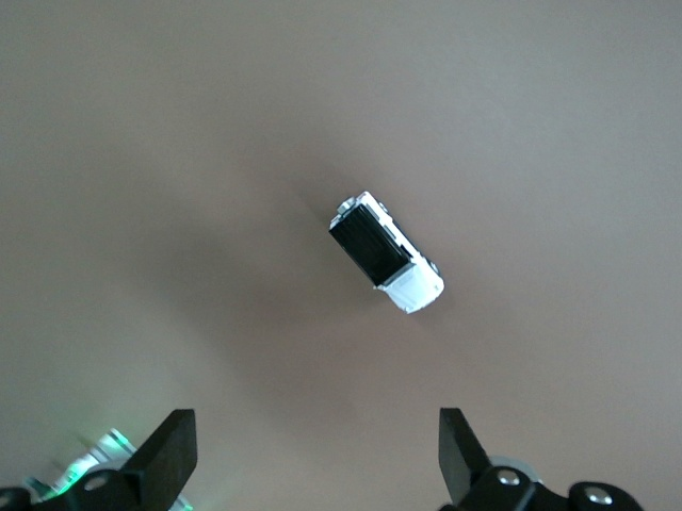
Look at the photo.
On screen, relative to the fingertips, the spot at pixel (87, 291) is higher.
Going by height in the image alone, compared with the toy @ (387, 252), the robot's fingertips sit lower.
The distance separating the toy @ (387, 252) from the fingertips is 9 in.
